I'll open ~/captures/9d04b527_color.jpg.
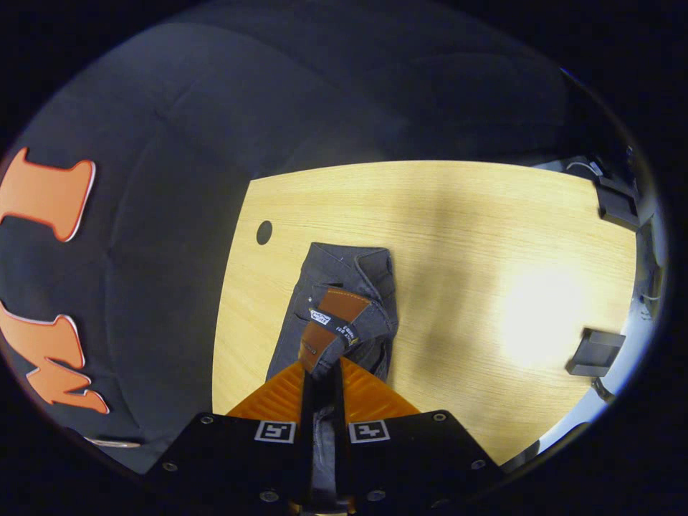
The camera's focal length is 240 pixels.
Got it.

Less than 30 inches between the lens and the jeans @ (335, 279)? Yes.
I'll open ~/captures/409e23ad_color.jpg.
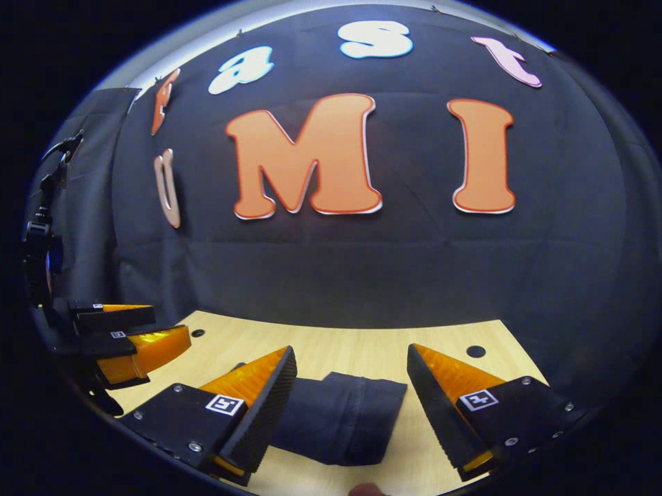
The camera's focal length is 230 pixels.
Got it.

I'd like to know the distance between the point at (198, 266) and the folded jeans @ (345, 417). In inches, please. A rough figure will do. 25 inches.
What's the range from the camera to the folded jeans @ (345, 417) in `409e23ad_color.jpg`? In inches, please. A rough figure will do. 11 inches.
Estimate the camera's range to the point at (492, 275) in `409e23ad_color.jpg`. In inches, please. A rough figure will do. 17 inches.
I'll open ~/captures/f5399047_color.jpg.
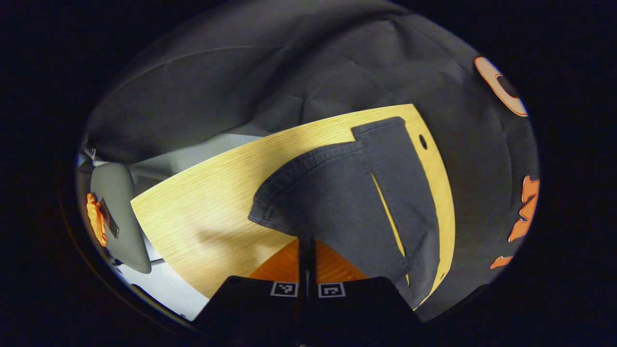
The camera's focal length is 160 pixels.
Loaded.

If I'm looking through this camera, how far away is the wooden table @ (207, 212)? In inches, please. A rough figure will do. 5 inches.
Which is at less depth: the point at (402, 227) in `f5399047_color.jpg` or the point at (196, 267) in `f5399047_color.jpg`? The point at (196, 267) in `f5399047_color.jpg`.
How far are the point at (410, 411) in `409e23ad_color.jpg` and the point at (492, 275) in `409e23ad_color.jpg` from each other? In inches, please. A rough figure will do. 16 inches.
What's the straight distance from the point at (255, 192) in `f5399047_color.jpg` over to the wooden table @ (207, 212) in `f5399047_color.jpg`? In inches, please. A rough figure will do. 2 inches.
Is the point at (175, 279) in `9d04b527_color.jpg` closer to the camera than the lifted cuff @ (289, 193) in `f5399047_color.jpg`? No.
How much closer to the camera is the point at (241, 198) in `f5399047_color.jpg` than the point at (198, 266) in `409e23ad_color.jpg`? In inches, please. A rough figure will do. 19 inches.
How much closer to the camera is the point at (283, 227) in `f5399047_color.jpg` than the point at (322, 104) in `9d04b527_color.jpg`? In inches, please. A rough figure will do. 13 inches.
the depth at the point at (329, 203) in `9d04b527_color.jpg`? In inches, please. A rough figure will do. 15 inches.
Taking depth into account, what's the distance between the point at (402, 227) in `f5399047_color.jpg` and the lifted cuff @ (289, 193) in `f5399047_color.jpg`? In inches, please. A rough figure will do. 9 inches.
